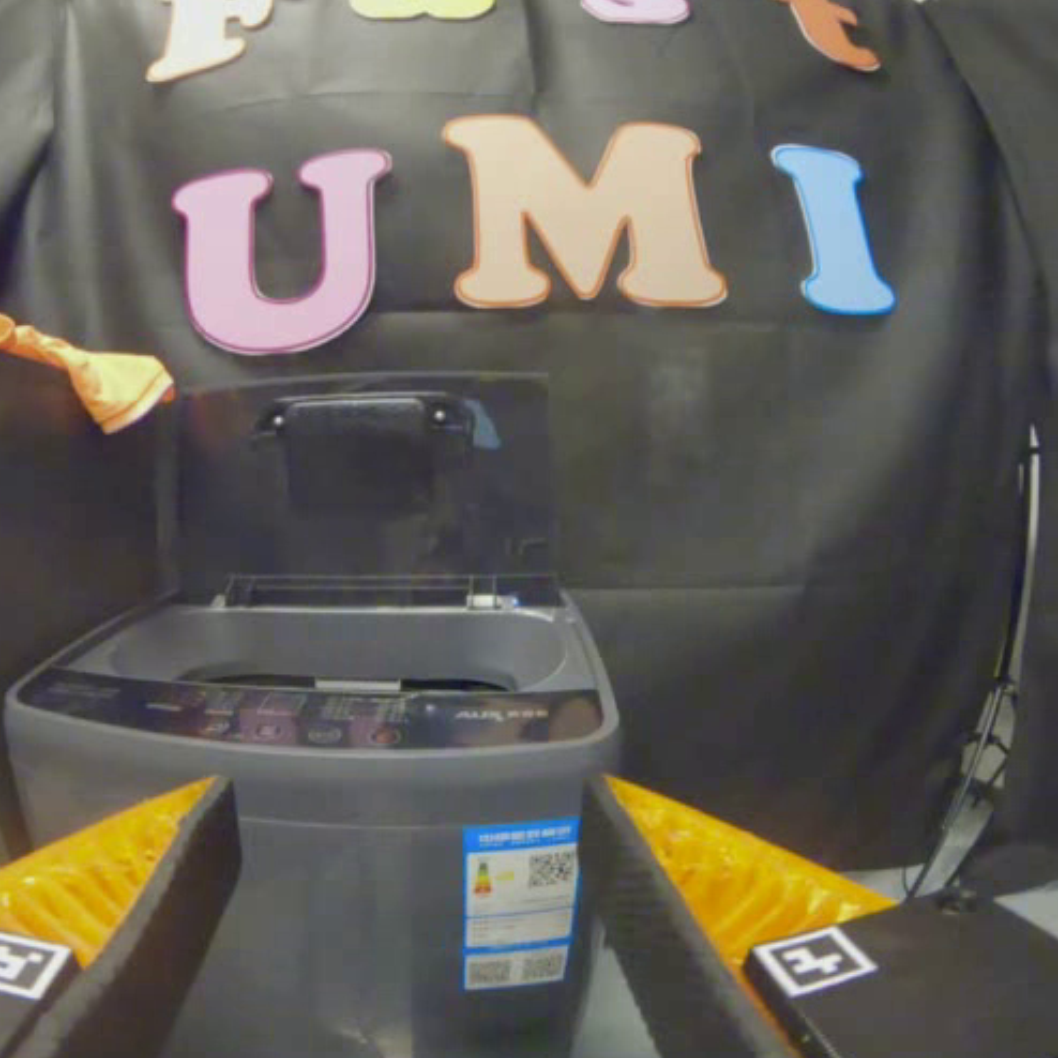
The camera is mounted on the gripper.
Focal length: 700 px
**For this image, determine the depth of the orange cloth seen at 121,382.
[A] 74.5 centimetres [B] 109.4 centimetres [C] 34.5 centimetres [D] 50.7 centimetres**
D

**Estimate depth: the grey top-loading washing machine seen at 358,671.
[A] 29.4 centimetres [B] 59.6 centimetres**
B

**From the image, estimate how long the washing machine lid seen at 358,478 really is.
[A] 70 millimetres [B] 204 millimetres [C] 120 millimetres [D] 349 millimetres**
D

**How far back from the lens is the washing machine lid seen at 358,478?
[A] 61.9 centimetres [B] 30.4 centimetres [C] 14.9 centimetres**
A

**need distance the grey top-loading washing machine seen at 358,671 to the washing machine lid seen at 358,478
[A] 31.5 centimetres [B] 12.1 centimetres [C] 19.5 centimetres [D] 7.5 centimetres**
C

